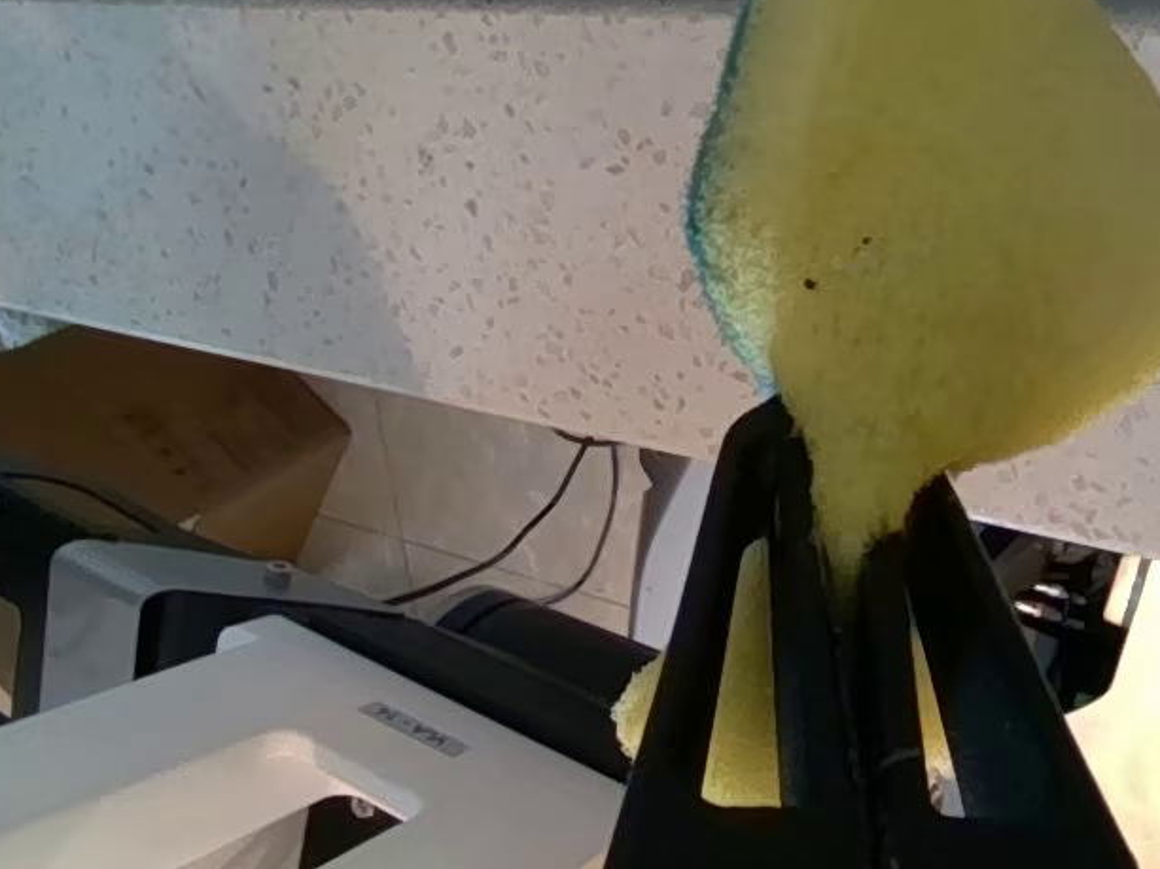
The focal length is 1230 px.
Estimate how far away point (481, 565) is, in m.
1.67
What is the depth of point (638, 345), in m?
0.28
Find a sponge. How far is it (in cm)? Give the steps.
Position in the image: (954, 218)
Edge pixels: (714, 304), (1120, 36)
Apparent span = √((1120 - 714)² + (304 - 36)²) = 486 px
True span ≈ 5.4 cm
Distance from the camera = focal length · true span / apparent span = 1230 · 5.4 / 486 = 13.7 cm
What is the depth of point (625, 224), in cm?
26.4
